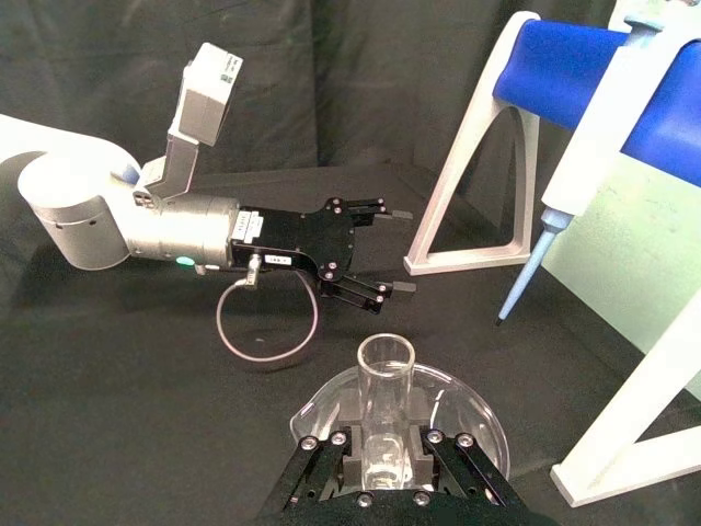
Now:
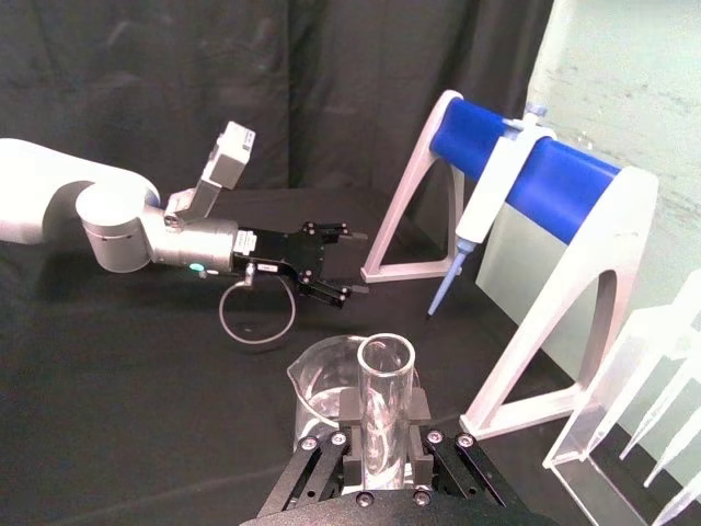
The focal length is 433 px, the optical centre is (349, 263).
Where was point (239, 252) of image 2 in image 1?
[239, 240]
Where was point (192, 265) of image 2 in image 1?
[179, 259]
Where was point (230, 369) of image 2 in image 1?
[233, 395]
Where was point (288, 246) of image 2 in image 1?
[305, 230]
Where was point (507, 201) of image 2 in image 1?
[624, 150]
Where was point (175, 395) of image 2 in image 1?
[158, 431]
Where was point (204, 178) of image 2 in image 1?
[172, 131]
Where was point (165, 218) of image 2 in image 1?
[135, 195]
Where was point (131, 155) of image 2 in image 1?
[138, 134]
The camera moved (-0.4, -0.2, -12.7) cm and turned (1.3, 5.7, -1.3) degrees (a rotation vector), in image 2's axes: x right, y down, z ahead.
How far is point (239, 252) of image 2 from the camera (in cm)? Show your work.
In image 1: (239, 240)
Lens distortion: small
Corrected for the turn = (239, 240) rotated by (-1.3, -5.7, 1.3) degrees = (192, 246)
Disparity in x = 192 - 239 = -47 px
Pixels from centre = 192 - 349 = -157 px
Depth = (focal length · move right - pixels from centre · move ahead) / disparity = (433 · (-0.4) - (-157) · (-12.7)) / (-47) = (-173.2 - 1993.9) / (-47) = -2167.1 / (-47) = 46.1 cm
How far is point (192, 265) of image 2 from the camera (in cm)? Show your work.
In image 1: (179, 259)
Lens distortion: small
Corrected for the turn = (179, 259) rotated by (-1.3, -5.7, 1.3) degrees = (127, 264)
Disparity in x = 127 - 192 = -65 px
Pixels from centre = 127 - 349 = -222 px
Depth = (focal length · move right - pixels from centre · move ahead) / disparity = (433 · (-0.4) - (-222) · (-12.7)) / (-65) = (-173.2 - 2819.4) / (-65) = -2992.6 / (-65) = 46.0 cm
